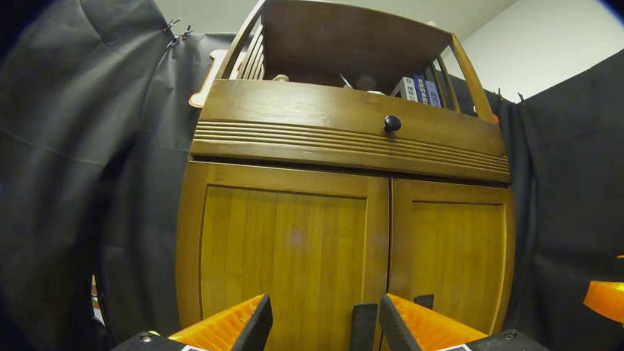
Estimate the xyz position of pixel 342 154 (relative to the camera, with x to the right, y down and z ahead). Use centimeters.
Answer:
(4.0, -3.1, 31.0)

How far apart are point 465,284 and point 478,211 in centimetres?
13.6

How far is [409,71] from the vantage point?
71.3cm

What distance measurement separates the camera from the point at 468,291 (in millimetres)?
276

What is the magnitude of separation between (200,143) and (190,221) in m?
0.114

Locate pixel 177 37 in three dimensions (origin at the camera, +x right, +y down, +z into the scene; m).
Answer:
(-0.586, -0.683, 0.750)

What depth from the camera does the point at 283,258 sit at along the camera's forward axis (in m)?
0.264

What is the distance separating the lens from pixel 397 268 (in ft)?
0.901

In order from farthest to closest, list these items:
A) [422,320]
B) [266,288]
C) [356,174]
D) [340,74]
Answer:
1. [340,74]
2. [356,174]
3. [266,288]
4. [422,320]

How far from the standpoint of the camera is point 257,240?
10.46 inches

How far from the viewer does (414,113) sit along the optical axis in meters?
0.357

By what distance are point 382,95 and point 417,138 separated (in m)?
0.100

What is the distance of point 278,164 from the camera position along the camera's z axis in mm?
299

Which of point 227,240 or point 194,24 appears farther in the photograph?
point 194,24

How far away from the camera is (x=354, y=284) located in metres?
0.264

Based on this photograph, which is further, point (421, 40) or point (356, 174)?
point (421, 40)

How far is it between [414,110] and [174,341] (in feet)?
1.391

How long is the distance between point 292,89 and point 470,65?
490 mm

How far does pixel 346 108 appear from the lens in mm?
341

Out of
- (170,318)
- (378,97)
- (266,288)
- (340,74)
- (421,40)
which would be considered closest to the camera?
(266,288)

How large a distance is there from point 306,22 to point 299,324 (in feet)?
2.602

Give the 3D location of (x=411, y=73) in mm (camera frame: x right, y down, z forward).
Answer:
(339, -412, 721)

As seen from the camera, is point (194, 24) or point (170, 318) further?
point (194, 24)
